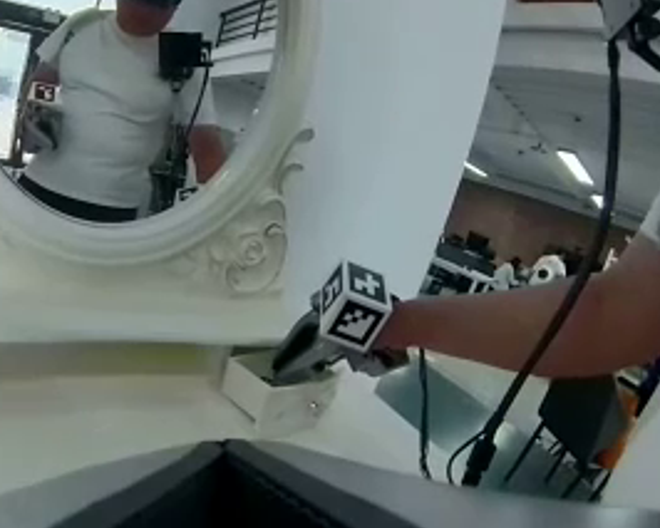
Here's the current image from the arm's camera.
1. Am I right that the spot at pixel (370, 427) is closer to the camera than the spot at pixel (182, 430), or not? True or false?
False.
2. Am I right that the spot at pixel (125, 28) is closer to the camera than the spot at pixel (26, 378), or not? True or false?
False.
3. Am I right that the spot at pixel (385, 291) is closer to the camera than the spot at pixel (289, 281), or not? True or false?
True.
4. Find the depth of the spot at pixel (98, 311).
Approx. 43.1 cm.
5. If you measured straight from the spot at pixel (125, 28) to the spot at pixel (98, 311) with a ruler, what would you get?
Approx. 41.2 cm.
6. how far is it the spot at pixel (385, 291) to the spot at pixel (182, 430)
Approx. 30.9 cm.
